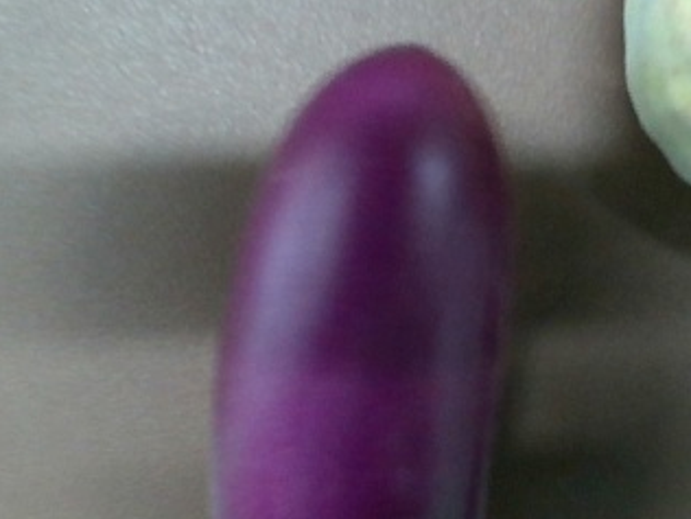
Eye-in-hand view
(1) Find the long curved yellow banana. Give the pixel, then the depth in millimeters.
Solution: not in view
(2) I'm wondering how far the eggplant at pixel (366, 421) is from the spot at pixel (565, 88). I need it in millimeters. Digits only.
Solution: 67
